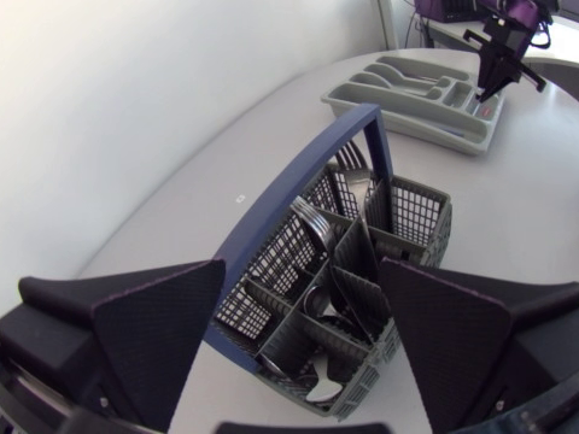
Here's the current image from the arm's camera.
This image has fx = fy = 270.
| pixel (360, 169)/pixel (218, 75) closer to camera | Pixel (360, 169) |
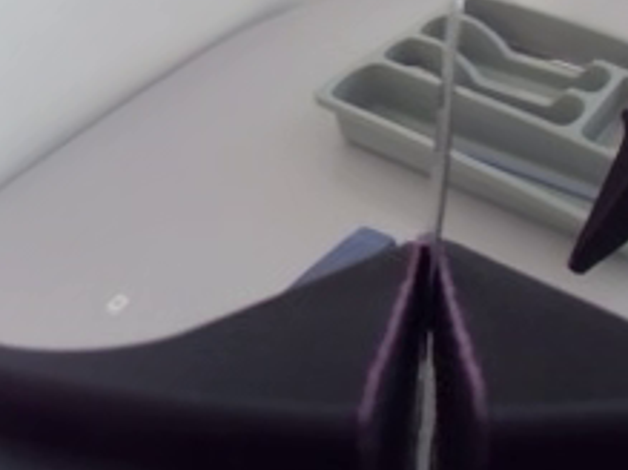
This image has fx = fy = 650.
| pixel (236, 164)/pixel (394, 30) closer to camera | Pixel (236, 164) |
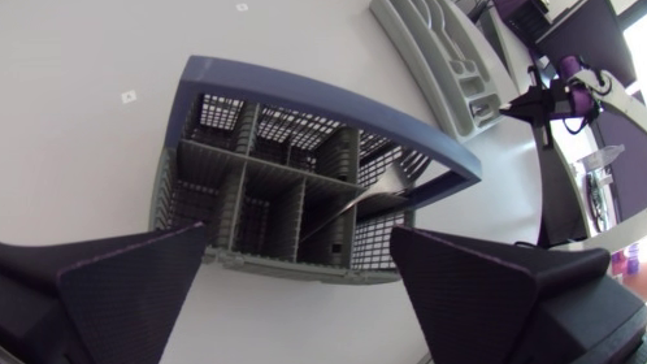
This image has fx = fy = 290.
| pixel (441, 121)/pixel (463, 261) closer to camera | Pixel (463, 261) |
